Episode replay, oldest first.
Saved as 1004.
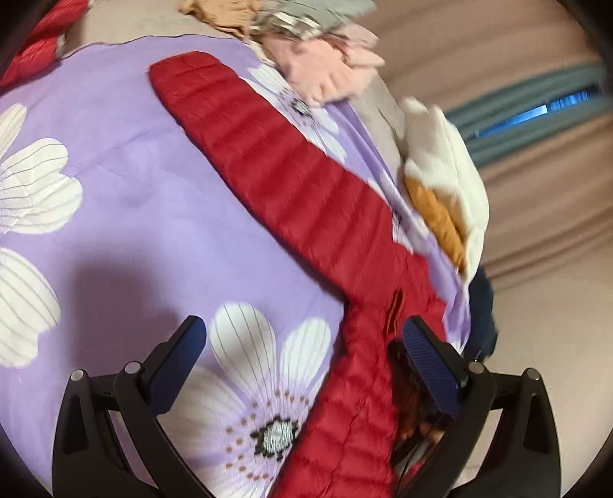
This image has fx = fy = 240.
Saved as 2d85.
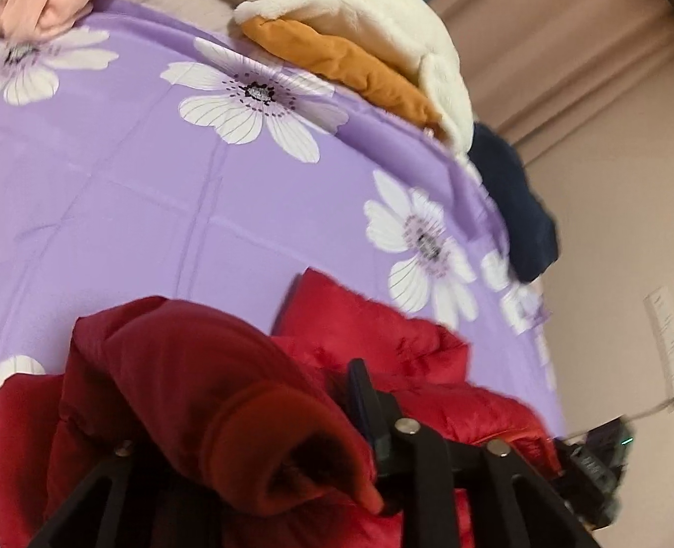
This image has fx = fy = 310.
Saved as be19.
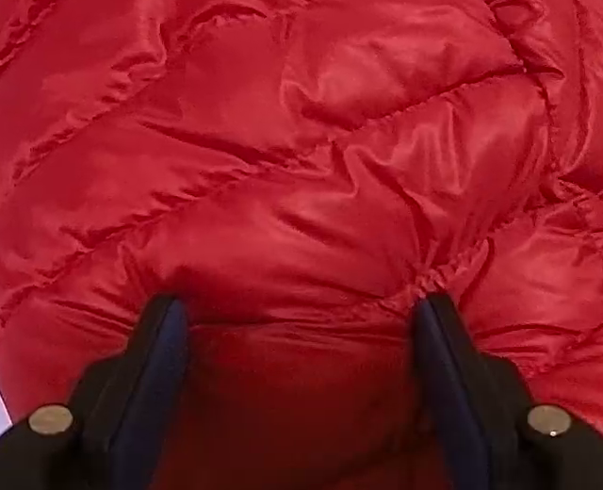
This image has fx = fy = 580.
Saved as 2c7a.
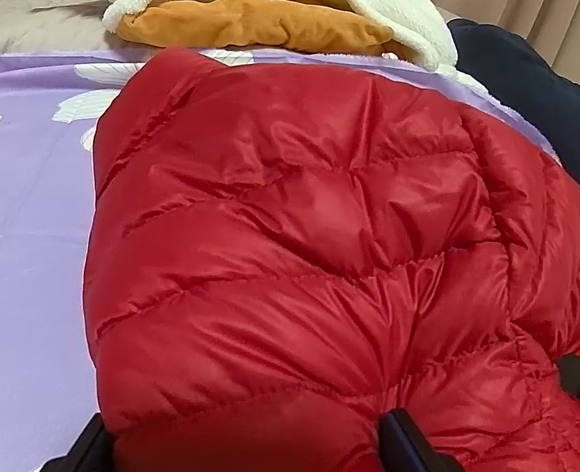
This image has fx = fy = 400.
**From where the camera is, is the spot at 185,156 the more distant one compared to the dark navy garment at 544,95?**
Nope

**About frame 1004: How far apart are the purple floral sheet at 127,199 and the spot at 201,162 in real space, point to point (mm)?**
Best guess: 89 mm.

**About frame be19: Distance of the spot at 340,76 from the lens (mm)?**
I'd say 120 mm.

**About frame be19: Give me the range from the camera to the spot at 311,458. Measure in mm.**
The depth is 108 mm.

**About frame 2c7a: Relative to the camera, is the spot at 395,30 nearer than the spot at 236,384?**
Nope

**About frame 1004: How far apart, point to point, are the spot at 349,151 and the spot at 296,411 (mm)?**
They're about 488 mm apart.

